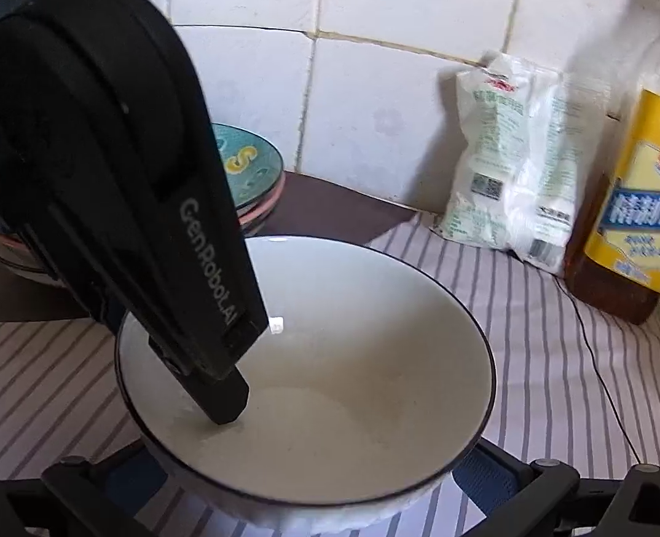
how far is the surface at column 614, row 470 from the surface at column 354, row 198 in real life
=> ~27.4 centimeters
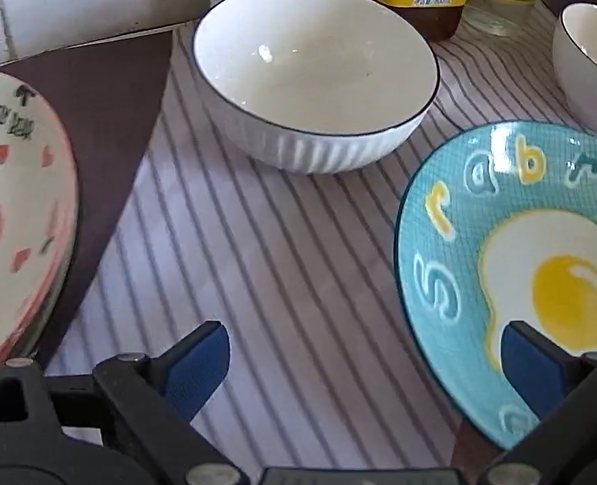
how far is the surface at column 344, row 101 from the surface at column 139, row 271 in real life
=> ~13.3 centimeters
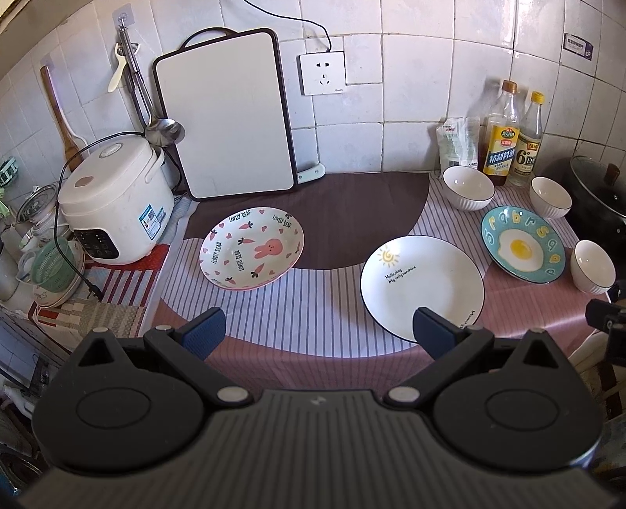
how far is the surface at column 265, row 125 from the surface at column 356, row 370 in real life
=> ~49.1 centimeters
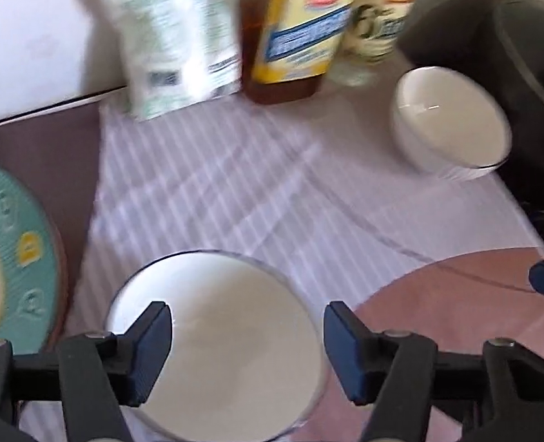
how far is the surface at column 361, row 212 from the surface at column 122, row 118 in real life
=> ~22.0 centimeters
